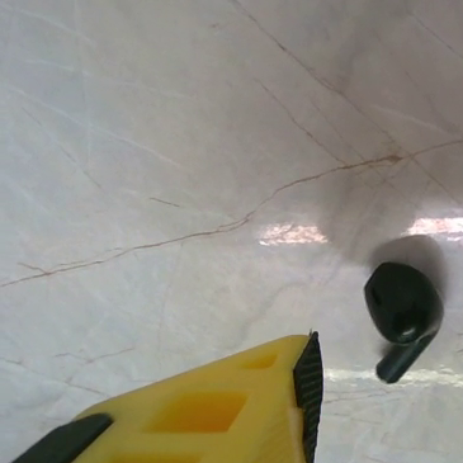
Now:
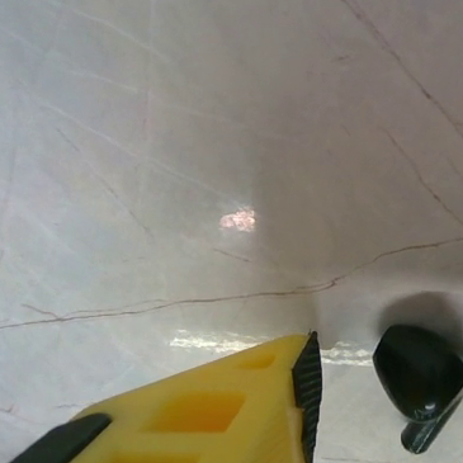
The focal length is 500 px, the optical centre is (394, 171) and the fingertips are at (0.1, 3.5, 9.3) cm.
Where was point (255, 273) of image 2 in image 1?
[185, 216]
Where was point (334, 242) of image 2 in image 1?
[239, 182]
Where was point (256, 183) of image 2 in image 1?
[172, 137]
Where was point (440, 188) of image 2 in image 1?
[310, 125]
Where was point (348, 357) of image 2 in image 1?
[271, 285]
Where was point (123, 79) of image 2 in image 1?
[63, 61]
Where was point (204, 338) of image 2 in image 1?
[157, 280]
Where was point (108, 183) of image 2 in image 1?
[65, 149]
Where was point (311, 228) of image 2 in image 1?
[219, 172]
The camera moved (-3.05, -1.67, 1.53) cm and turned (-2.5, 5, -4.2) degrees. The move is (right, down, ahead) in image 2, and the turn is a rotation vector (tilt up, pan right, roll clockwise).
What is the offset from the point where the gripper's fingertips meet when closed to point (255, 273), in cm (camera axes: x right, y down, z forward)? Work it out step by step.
Match in image 1: (185, 216)
Lens distortion: small
Corrected for the turn = (185, 216) rotated by (2.5, -5, 4.2) degrees = (130, 178)
Disparity in x = 130 - 255 = -125 px
Pixels from centre = 130 - 394 = -264 px
Depth = (focal length * move right - pixels from centre * move ahead) / disparity = (500 * (-3.05) - (-264) * 1.53) / (-125) = (-1525 - (-403.92)) / (-125) = -1121.08 / (-125) = 9.0 cm
Right of the camera = (x - centre x) * depth / focal length = (255 - 394) * 9.0 / 500 = -2.5 cm
Down from the camera = (y - centre y) * depth / focal length = (273 - 171) * 9.0 / 500 = 1.8 cm
From the fingertips = (right, down, depth) - fingertips = (-2.5, 1.8, 9.0) - (0.1, 3.5, 9.3) = (-2.6, -1.7, -0.3) cm
Would closing now pinch that exact spot? maybe
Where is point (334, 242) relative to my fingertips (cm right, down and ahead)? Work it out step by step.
Match in image 1: (239, 182)
Lens distortion: small
Corrected for the turn = (239, 182) rotated by (2.5, -5, 4.2) degrees = (190, 147)
Disparity in x = 190 - 334 = -144 px
Pixels from centre = 190 - 394 = -204 px
Depth = (focal length * move right - pixels from centre * move ahead) / disparity = (500 * (-3.05) - (-204) * 1.53) / (-144) = (-1525 - (-312.12)) / (-144) = -1212.88 / (-144) = 8.4 cm
Right of the camera = (x - centre x) * depth / focal length = (334 - 394) * 8.4 / 500 = -1.0 cm
Down from the camera = (y - centre y) * depth / focal length = (242 - 171) * 8.4 / 500 = 1.2 cm
From the fingertips = (right, down, depth) - fingertips = (-1.0, 1.2, 8.4) - (0.1, 3.5, 9.3) = (-1.1, -2.3, -0.9) cm
Would closing now pinch that exact spot? no
